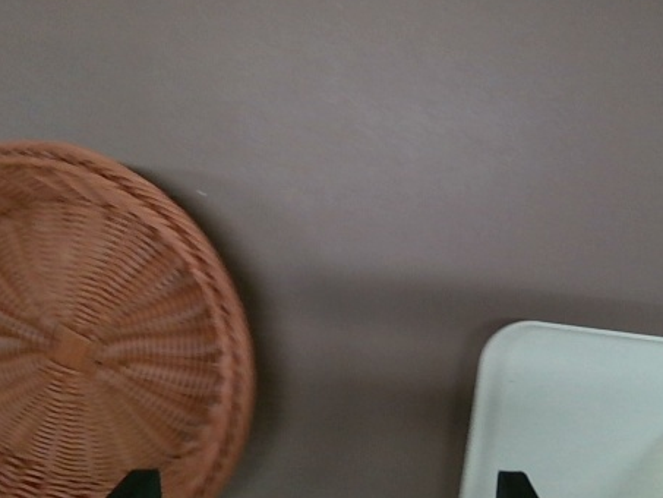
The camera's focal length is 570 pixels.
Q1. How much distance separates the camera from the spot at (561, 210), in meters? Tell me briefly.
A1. The camera depth at the spot at (561, 210) is 0.379 meters.

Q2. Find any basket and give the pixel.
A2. (65, 340)

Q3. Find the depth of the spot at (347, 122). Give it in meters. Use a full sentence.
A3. Along the camera's viewing axis, the spot at (347, 122) is 0.399 meters out.

